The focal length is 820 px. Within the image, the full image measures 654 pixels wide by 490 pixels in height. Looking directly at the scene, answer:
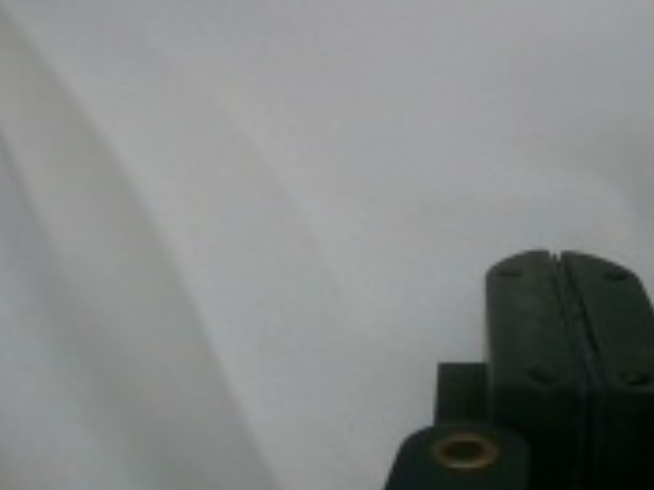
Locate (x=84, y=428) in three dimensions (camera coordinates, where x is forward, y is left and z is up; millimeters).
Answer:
(131, 36, -28)

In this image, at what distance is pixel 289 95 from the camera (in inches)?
6.71

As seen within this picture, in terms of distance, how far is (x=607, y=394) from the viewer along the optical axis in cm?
7.5

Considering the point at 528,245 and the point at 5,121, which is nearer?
the point at 528,245

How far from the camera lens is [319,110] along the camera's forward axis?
0.549ft

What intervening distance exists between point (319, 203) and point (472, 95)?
0.038m

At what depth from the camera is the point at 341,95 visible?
16.8 cm

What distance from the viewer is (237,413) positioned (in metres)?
0.142

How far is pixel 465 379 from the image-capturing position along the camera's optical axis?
90 mm

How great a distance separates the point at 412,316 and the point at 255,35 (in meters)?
0.074

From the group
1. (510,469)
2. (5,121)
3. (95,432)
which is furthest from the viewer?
(5,121)

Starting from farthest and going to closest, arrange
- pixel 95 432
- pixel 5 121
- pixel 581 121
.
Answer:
pixel 5 121 > pixel 581 121 > pixel 95 432

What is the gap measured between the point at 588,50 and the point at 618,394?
0.353ft

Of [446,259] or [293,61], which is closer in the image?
[446,259]

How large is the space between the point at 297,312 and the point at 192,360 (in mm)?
20

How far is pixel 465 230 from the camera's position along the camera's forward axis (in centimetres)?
14.8

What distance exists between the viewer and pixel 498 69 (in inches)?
6.45

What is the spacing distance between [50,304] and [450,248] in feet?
0.223

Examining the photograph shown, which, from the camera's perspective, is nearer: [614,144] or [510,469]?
[510,469]

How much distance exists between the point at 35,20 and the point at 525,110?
11.0cm

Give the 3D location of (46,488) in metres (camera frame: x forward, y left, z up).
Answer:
(0.137, 0.043, -0.038)

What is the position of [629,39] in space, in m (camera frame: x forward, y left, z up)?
(0.163, -0.063, 0.043)

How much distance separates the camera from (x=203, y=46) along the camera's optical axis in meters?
0.181
